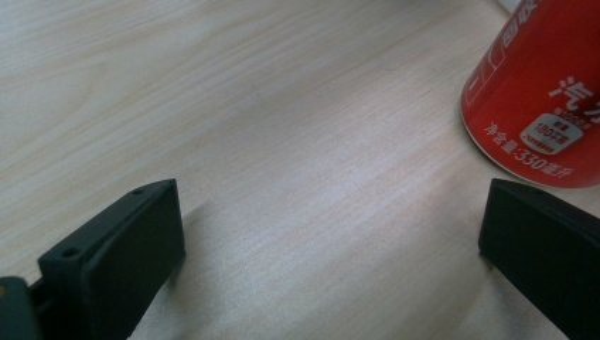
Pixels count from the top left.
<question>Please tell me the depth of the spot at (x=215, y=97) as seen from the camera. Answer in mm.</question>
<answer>125 millimetres.</answer>
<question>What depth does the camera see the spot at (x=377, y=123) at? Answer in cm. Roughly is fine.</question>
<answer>12 centimetres.</answer>
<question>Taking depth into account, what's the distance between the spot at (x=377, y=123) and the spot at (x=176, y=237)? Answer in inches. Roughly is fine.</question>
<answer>3 inches.</answer>
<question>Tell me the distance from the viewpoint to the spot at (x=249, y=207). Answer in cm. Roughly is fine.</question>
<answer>10 centimetres.</answer>
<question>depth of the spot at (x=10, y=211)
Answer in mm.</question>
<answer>103 millimetres.</answer>
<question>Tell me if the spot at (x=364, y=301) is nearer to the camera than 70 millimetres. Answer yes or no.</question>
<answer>No.</answer>
